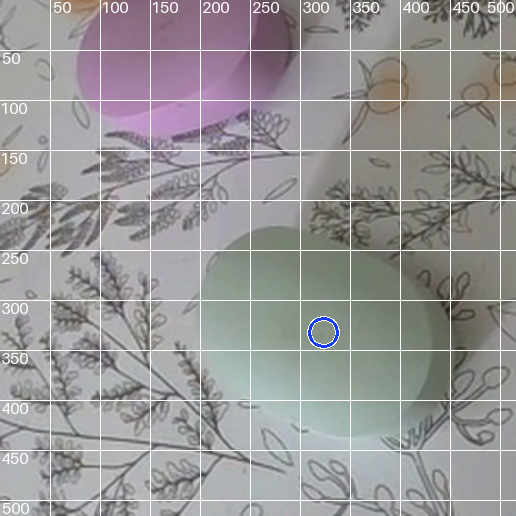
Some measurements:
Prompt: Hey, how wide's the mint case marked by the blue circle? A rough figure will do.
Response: Probably around 4cm.

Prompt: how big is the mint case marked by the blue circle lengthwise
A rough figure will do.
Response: 6cm, roughly.

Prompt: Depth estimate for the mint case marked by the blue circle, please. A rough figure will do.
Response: Depth: 18cm.

